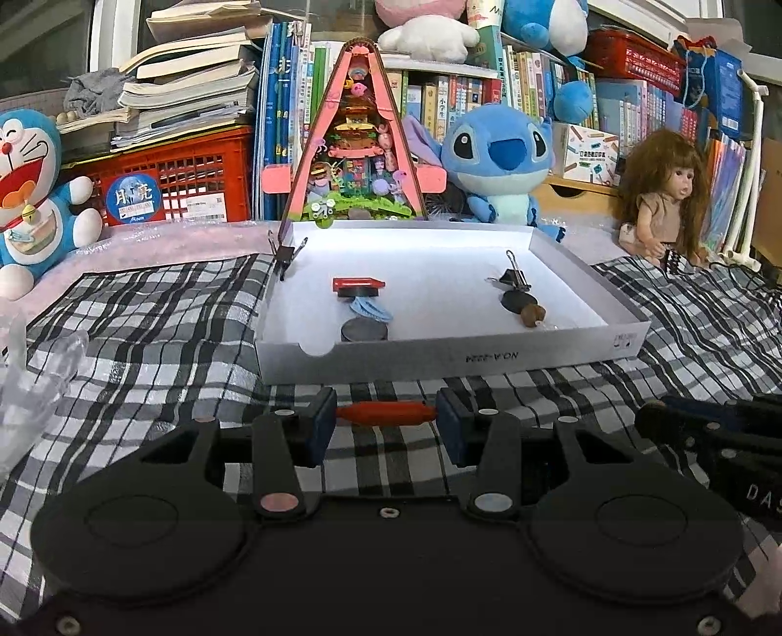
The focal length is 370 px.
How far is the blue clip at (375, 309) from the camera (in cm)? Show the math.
Actual span ≈ 3.2 cm
Edges: (351, 302), (390, 314)
Apparent span = √((390 - 351)² + (314 - 302)²) = 41 px
Depth = focal length × actual span / apparent span = 370 × 3.2 / 41 = 28.9 cm
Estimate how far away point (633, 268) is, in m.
0.39
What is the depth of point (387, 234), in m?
0.41
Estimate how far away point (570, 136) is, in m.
0.50
